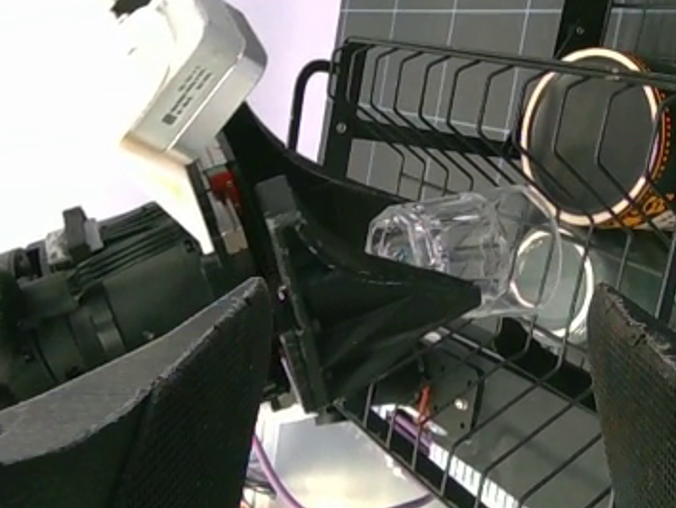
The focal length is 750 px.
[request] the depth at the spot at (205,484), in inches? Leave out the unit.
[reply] 4.2
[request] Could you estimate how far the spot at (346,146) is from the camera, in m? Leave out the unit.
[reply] 0.447
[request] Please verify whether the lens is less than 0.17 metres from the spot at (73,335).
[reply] No.
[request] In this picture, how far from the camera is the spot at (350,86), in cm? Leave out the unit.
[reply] 43.4
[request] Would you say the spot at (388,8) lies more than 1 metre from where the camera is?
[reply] No.
